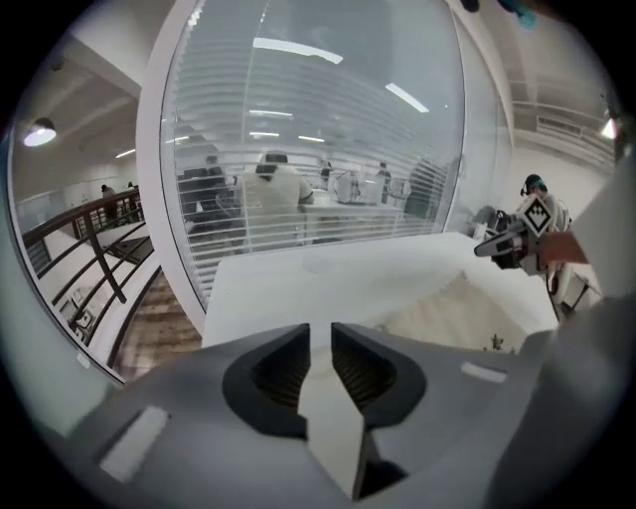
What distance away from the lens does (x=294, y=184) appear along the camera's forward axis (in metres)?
0.324

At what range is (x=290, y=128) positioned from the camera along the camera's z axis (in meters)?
0.266

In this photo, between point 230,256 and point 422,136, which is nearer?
point 230,256

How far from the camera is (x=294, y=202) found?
0.341m

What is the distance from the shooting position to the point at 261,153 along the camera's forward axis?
0.267m

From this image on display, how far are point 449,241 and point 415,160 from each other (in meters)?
0.386

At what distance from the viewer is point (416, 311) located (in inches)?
7.71

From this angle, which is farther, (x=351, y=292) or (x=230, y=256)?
(x=230, y=256)

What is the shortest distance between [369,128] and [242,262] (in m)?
0.461

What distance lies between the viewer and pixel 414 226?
1.922 feet

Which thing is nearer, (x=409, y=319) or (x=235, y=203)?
(x=409, y=319)

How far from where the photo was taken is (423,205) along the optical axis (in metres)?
0.556

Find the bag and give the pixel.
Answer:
(452, 314)

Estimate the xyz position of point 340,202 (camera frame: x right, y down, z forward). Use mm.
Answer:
(56, -136, 393)

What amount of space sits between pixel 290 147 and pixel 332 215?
0.197 metres

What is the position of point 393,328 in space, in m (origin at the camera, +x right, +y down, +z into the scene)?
(0.094, 0.098, 0.169)

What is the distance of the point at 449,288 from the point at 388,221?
0.318 metres

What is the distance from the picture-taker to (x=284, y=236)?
35.9 cm
